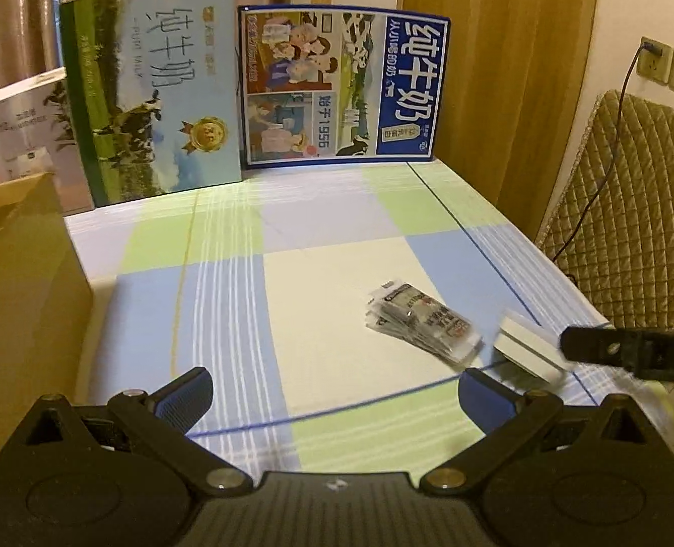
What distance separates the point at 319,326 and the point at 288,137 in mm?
301

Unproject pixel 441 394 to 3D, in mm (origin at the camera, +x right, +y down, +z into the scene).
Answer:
(72, 84, 244)

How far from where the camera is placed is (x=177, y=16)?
0.308 meters

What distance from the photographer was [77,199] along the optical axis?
1.291 ft

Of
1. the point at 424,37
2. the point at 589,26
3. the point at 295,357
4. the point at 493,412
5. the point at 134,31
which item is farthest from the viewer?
the point at 589,26

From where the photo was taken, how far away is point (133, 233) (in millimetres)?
373

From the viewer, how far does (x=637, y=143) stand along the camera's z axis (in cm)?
52.8

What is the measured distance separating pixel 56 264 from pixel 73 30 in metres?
0.273

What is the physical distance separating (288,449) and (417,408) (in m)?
0.089

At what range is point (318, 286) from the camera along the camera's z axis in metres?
0.324

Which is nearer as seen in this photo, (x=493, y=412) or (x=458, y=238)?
(x=493, y=412)

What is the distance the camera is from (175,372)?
0.803 ft

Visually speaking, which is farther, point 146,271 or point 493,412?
point 146,271

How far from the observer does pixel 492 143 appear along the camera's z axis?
697mm

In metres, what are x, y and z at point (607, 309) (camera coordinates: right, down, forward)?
(0.576, 0.075, 0.646)

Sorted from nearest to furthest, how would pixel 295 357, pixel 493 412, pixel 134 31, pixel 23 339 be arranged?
1. pixel 493 412
2. pixel 23 339
3. pixel 295 357
4. pixel 134 31

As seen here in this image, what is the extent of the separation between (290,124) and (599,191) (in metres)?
0.636

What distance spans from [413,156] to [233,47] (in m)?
0.305

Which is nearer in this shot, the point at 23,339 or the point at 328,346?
the point at 23,339

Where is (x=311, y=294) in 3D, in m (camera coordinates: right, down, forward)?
(-0.022, 0.018, 0.316)

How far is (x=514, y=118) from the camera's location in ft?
2.213

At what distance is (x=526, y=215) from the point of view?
87.8 centimetres

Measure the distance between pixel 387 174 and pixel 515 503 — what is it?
49.2 centimetres
